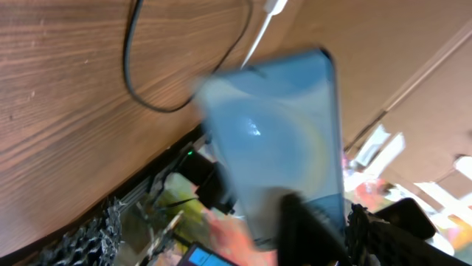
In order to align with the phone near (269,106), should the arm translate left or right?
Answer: Right.
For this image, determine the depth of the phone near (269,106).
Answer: 13.2 centimetres.
